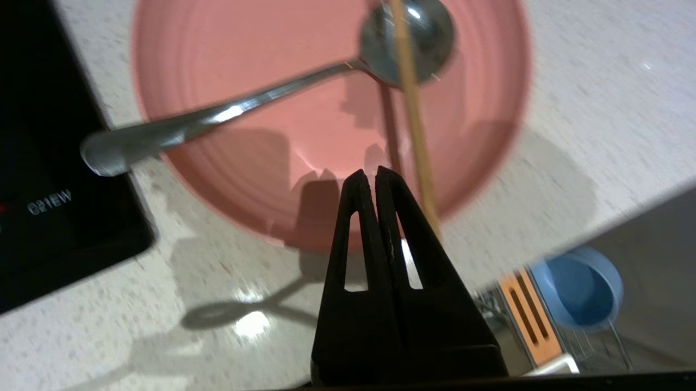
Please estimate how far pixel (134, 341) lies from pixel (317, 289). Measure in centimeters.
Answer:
10.3 centimeters or so.
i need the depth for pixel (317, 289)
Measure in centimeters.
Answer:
The camera is 19.9 centimeters from pixel (317, 289).
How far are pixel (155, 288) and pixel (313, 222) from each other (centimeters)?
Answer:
Just about 9.4 centimeters.
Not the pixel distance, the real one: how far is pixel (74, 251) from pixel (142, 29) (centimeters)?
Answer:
They're about 11.8 centimeters apart.
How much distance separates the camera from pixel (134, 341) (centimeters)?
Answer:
It's roughly 19.2 centimeters from the lens.
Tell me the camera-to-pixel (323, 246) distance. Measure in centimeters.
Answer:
Close to 17.8 centimeters.
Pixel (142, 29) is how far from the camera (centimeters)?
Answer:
Looks like 17.1 centimeters.
